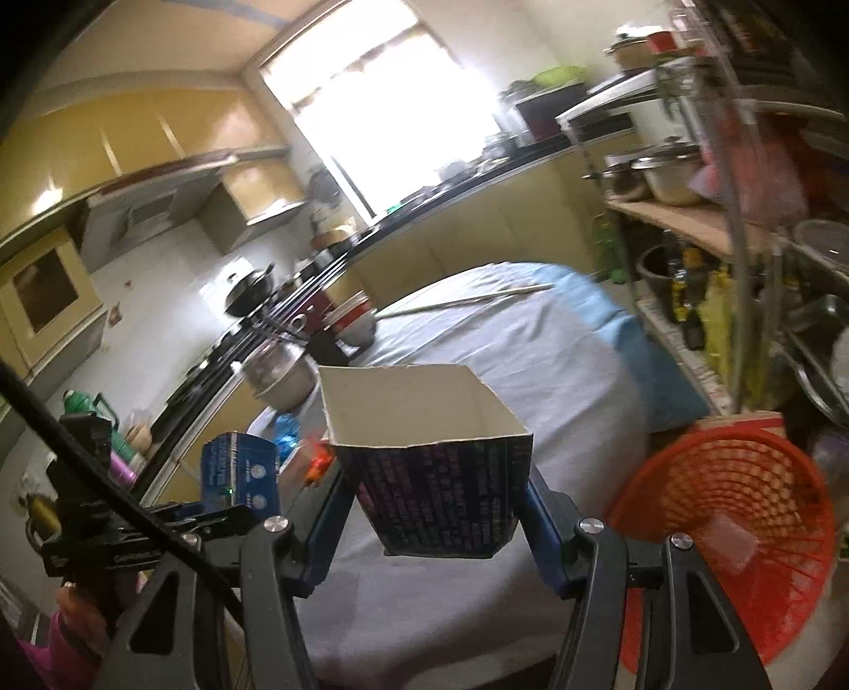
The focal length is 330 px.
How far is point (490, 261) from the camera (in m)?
1.599
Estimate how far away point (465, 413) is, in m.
0.092
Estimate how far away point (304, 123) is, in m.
1.696
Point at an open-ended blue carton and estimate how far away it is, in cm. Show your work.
Position in the image: (441, 494)
Edge pixels: (340, 464), (531, 460)
Size in pixels = √((531 - 340)² + (464 - 460)²) = 191 px
Real size ≈ 5.5 cm
Depth = focal length × real size / size in pixels = 330 × 5.5 / 191 = 9.5 cm
